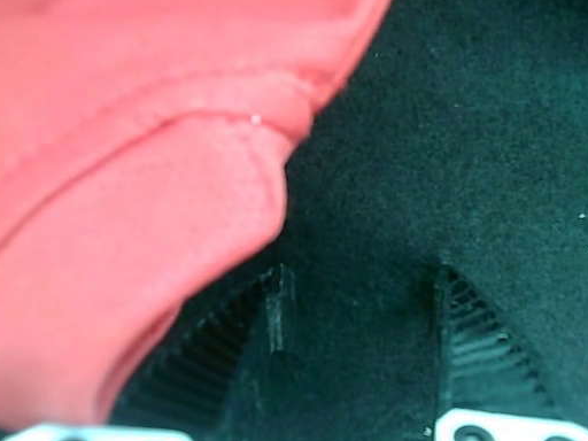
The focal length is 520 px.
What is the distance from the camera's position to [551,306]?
13.3 cm

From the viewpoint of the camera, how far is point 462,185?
0.438ft

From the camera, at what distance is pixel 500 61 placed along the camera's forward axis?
0.134 metres

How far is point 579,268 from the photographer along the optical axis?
133 millimetres

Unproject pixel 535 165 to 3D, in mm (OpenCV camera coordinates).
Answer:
(64, -14, 133)

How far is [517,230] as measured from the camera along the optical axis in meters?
0.133

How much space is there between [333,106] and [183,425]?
3.32 inches

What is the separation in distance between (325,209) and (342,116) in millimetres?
25

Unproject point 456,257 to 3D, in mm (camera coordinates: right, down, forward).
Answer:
(42, 10, 133)

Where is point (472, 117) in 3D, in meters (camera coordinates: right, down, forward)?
(0.047, -0.027, 0.134)

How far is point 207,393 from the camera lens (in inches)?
3.64

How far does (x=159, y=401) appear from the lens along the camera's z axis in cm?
8.9

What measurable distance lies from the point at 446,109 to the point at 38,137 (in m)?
0.095

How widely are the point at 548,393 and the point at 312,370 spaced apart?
60 mm

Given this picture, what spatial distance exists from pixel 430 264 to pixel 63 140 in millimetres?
89

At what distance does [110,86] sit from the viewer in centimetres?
10.5

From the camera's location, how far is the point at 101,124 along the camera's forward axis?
0.337ft

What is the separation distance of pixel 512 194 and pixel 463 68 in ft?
0.118
